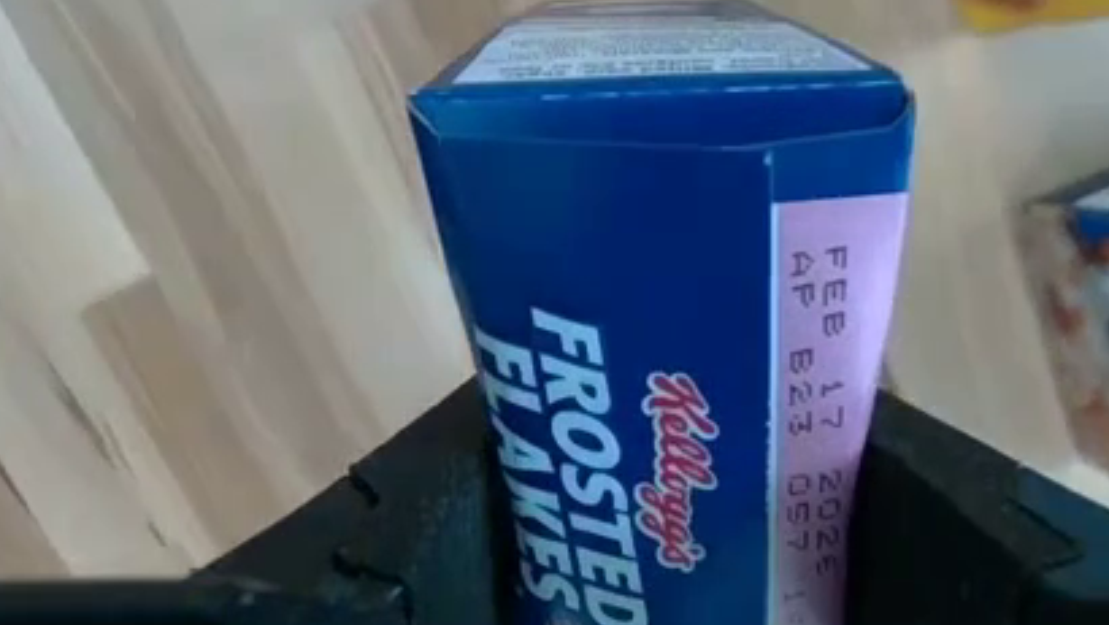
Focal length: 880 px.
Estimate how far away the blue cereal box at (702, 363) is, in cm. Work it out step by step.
True span ~ 3.6 cm
Endpoints: (477, 366), (880, 362)
Apparent span = sqrt((880 - 477)**2 + (366 - 362)**2) = 403 px
Depth = focal length * true span / apparent span = 880 * 3.6 / 403 = 7.9 cm
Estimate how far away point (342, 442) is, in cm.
35.4
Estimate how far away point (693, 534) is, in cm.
8.1
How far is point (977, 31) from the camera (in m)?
0.203
